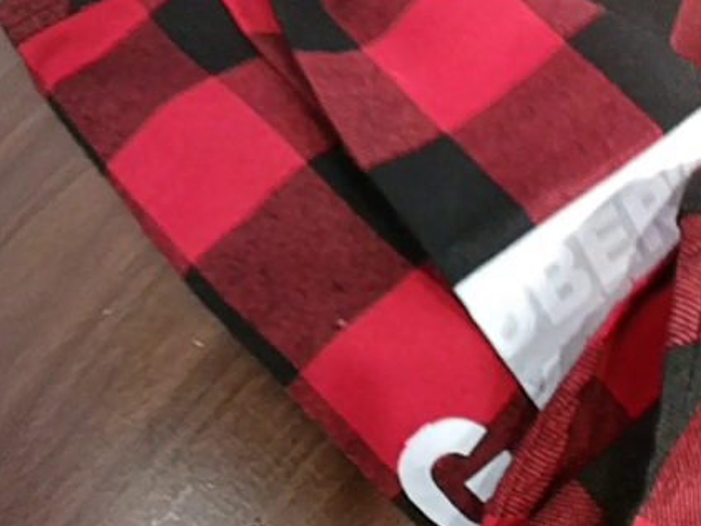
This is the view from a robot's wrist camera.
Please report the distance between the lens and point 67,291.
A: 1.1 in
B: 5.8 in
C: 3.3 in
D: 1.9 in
B: 5.8 in
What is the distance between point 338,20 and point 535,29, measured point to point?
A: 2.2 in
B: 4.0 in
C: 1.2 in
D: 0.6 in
A: 2.2 in
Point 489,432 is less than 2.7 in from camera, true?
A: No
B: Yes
A: No
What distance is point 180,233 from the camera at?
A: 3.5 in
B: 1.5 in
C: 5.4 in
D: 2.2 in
C: 5.4 in
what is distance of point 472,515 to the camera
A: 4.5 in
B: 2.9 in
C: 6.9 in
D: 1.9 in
A: 4.5 in
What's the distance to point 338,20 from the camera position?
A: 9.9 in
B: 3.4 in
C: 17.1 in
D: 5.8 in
D: 5.8 in
